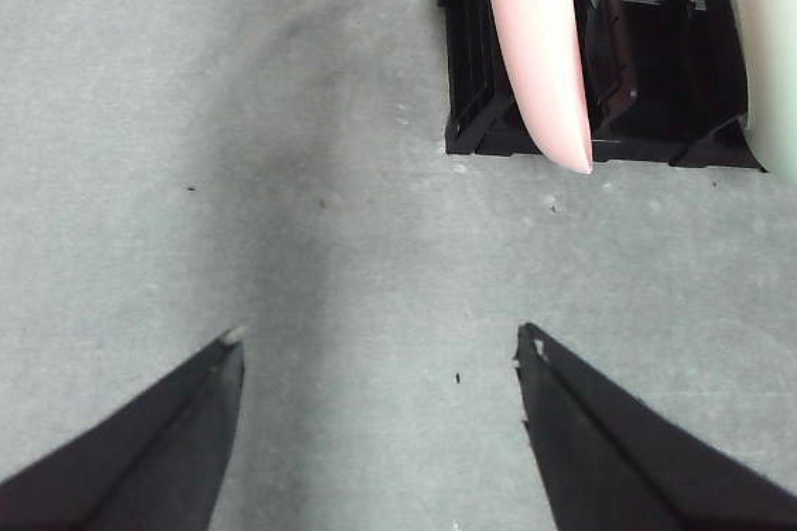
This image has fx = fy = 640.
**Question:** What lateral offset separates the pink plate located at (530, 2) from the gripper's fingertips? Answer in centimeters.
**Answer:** 6.2 cm right

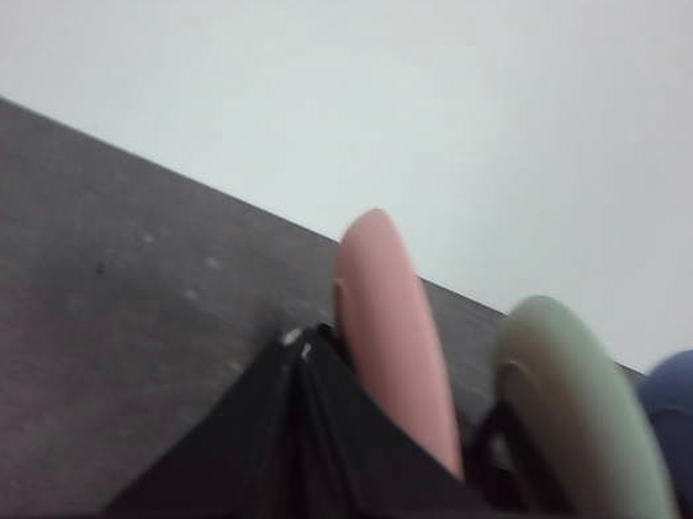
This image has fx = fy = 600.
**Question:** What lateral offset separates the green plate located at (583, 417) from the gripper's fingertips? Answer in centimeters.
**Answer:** 15.5 cm right

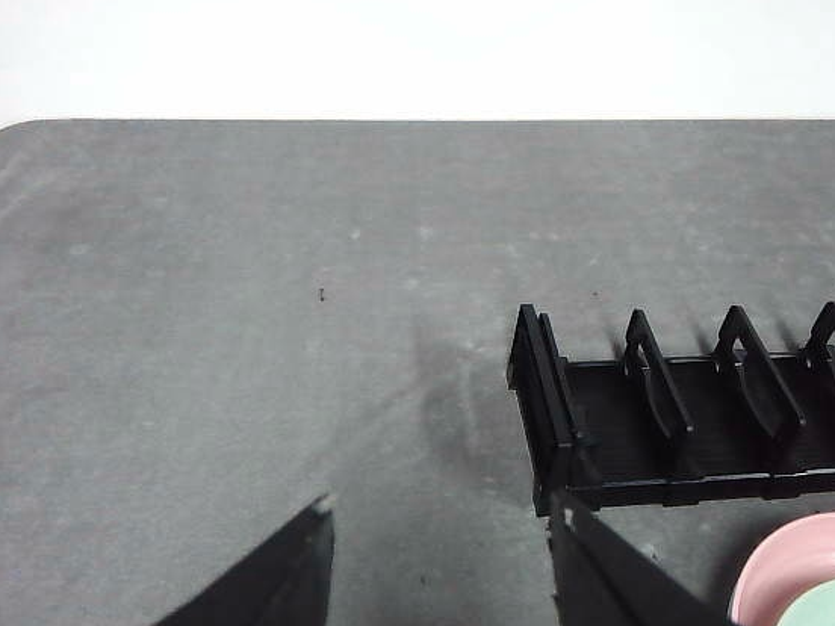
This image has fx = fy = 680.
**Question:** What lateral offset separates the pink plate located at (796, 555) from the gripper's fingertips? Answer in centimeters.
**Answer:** 21.0 cm right

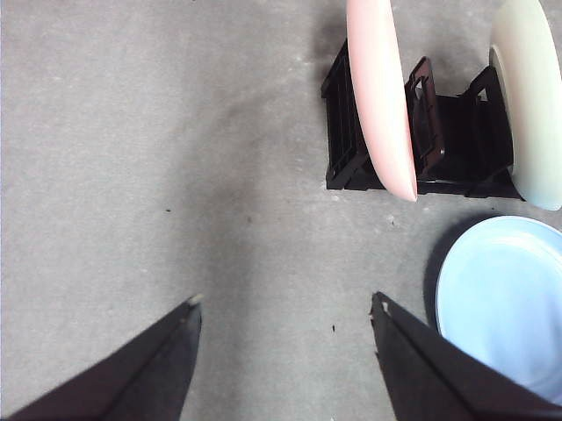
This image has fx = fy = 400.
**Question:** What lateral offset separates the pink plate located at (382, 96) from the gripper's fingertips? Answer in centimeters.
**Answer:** 6.4 cm right

